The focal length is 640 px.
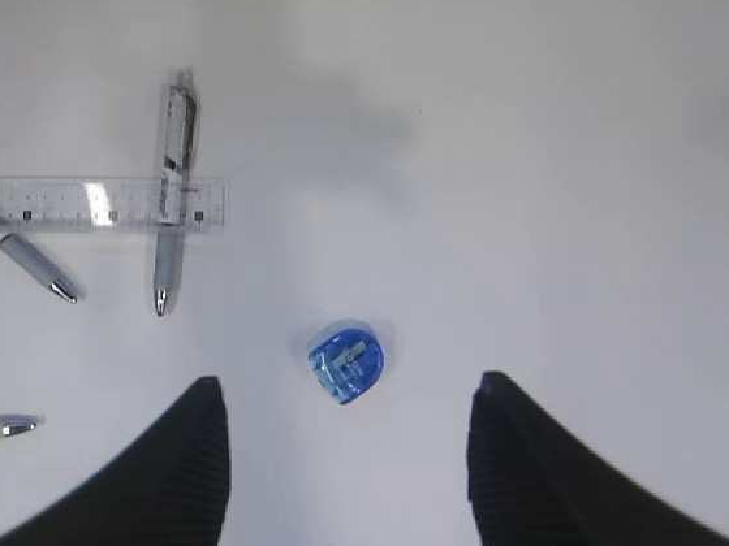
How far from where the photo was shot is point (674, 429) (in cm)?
37.6

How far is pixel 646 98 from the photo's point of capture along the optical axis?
0.38 metres

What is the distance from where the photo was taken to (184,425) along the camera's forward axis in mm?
96

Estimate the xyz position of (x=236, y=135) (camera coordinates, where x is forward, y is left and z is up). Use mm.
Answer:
(385, 78, 83)

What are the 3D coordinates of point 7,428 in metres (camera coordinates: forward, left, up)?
(0.368, 0.205, -0.089)

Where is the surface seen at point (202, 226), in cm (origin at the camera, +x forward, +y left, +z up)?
(37.7, 9.6, 2.8)

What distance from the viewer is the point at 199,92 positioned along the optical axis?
38.6cm

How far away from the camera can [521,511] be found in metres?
0.09

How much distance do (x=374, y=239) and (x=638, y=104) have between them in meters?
0.18

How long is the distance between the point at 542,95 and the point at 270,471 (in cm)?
27.6

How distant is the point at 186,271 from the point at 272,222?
0.06 metres

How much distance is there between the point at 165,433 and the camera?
0.09 metres

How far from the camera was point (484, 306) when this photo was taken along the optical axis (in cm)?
38.0

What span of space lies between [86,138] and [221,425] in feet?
1.07

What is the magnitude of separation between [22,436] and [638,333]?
1.200 feet

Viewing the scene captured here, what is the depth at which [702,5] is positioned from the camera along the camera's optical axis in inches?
15.18

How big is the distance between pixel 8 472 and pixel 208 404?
344 millimetres

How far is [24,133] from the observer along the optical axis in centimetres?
38.5
